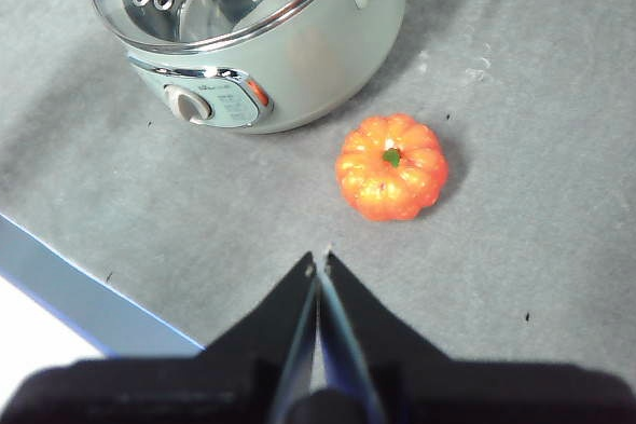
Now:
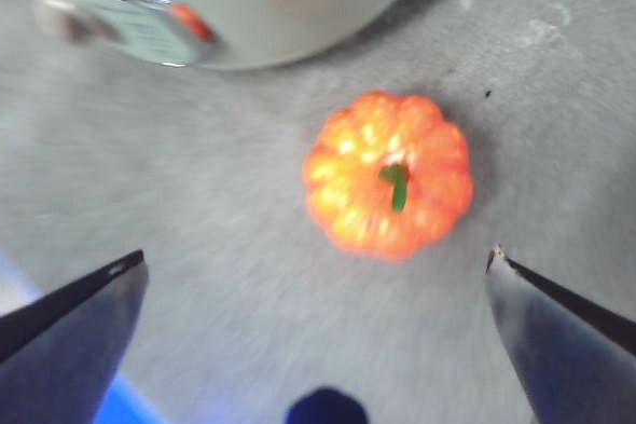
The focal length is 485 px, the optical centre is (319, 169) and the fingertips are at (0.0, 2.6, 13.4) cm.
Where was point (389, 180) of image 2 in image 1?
[389, 159]
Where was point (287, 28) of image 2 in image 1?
[311, 91]
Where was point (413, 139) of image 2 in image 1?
[399, 134]
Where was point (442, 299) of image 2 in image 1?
[446, 248]
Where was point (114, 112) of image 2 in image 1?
[201, 179]
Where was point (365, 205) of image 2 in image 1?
[377, 178]
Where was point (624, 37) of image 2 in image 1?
[526, 67]
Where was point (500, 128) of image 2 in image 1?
[460, 135]
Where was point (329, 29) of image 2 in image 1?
[337, 90]
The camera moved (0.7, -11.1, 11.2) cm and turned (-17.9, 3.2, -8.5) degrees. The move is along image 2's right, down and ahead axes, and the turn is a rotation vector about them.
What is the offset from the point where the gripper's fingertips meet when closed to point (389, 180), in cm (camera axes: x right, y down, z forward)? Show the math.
Same point in image 1: (389, 159)
Lens distortion: small
Without the rotation = (389, 159) rotated by (17.9, -3.2, 8.5) degrees = (377, 12)
Parallax in y = 12 − 180 = -168 px
Pixels from centre = 12 − 169 = -157 px
Depth = (focal length × move down − pixels from centre × move ahead) / parallax = (485 × (-11.1) − (-157) × 11.2) / (-168) = (-5383.5 − (-1758.4)) / (-168) = -3625.1 / (-168) = 21.6 cm
Right of the camera = (x − centre x) × depth / focal length = (389 − 319) × 21.6 / 485 = 3.1 cm
Down from the camera = (y − centre y) × depth / focal length = (180 − 169) × 21.6 / 485 = 0.5 cm
From the fingertips = (right, down, depth) − fingertips = (3.1, 0.5, 21.6) − (0.0, 2.6, 13.4) = (3.1, -2.1, 8.2) cm
Would the fingertips close on that exact spot? no
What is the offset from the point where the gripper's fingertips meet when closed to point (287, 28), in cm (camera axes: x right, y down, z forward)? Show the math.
Same point in image 1: (311, 91)
Lens distortion: small
Without the rotation = (311, 91) rotated by (17.9, -3.2, 8.5) degrees = (306, -81)
Parallax in y = -81 − 28 = -109 px
Pixels from centre = -81 − 169 = -250 px
Depth = (focal length × move down − pixels from centre × move ahead) / parallax = (485 × (-11.1) − (-250) × 11.2) / (-109) = (-5383.5 − (-2800)) / (-109) = -2583.5 / (-109) = 23.7 cm
Right of the camera = (x − centre x) × depth / focal length = (287 − 319) × 23.7 / 485 = -1.6 cm
Down from the camera = (y − centre y) × depth / focal length = (28 − 169) × 23.7 / 485 = -6.9 cm
From the fingertips = (right, down, depth) − fingertips = (-1.6, -6.9, 23.7) − (0.0, 2.6, 13.4) = (-1.6, -9.5, 10.3) cm
Would the fingertips close on that exact spot? no
